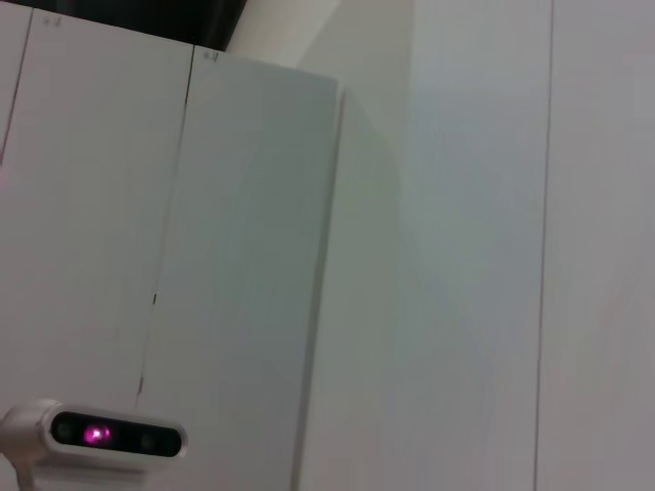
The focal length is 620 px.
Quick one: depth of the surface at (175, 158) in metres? 1.42
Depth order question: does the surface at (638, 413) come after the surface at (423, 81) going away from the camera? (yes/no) No.
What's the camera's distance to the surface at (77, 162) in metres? 1.38
